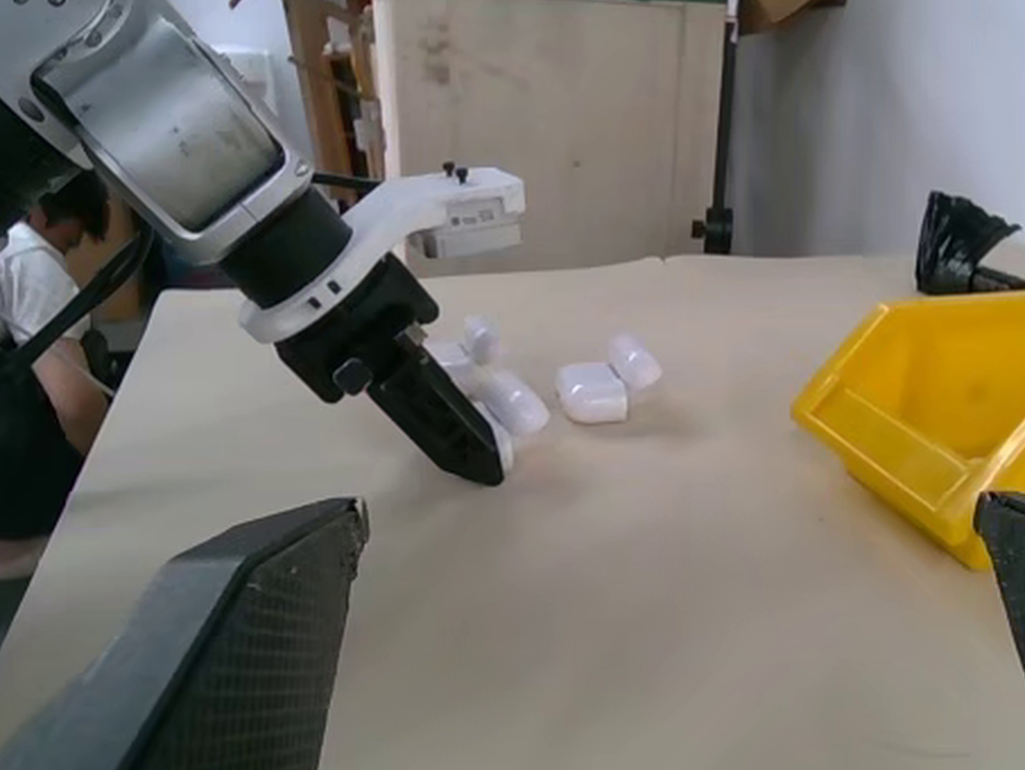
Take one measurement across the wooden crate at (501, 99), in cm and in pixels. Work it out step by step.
True span: about 39.7 cm
Endpoints: (379, 99), (718, 99)
Span in pixels = 718 - 379 = 339 px
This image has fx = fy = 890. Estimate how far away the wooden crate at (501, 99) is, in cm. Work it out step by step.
Depth = focal length * true span / span in pixels = 890 * 39.7 / 339 = 104.2 cm
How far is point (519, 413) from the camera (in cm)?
41.1
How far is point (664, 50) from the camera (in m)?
1.031
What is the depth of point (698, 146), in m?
1.091
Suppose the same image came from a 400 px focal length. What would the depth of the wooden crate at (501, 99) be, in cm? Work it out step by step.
Depth = focal length * true span / span in pixels = 400 * 39.7 / 339 = 46.8 cm
